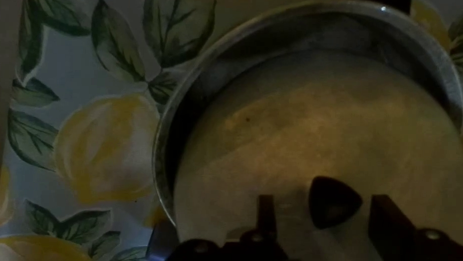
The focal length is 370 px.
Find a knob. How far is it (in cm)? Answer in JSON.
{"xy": [335, 202], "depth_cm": 16.1}
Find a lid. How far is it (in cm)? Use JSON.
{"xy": [327, 115], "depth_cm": 17.1}
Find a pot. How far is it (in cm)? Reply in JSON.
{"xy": [332, 30], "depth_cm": 17.5}
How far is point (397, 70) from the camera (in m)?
0.185
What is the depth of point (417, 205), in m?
0.176
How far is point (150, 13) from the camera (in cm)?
19.2
